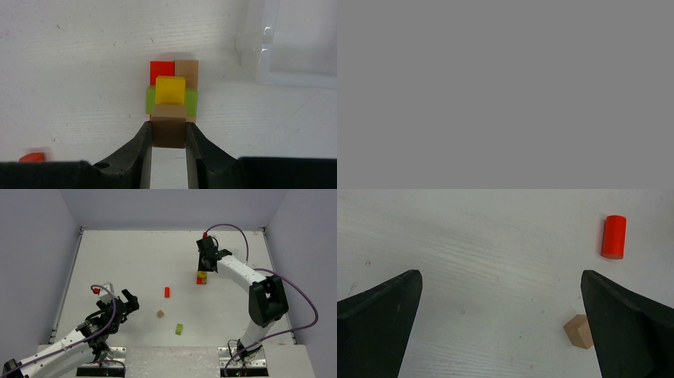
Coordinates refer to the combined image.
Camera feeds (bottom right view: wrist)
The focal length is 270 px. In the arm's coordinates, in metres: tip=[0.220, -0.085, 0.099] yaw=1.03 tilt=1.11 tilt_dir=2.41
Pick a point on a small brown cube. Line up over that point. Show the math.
Small brown cube: at (578, 331)
Spot straight below the gripper: (460, 297)
Offset right in the image ≈ 0.115 m
Offset up in the image ≈ -0.032 m
Image right, in the arm's axes = (cos(yaw), sin(yaw)) = (cos(1.03), sin(1.03)) = (0.515, 0.857)
Image up, in the arm's axes = (-sin(yaw), cos(yaw)) = (-0.857, 0.515)
Move = offset right × image right + offset up × image up = 0.115 × (0.515, 0.857) + (-0.032) × (-0.857, 0.515) = (0.087, 0.082) m
Goal = tip + move = (0.220, -0.085) + (0.087, 0.082) = (0.307, -0.003) m
Distance to move = √(0.087² + 0.082²) = 0.120 m
Lined up to begin with (within 0.02 m)? 0.120 ≥ 0.02, so no
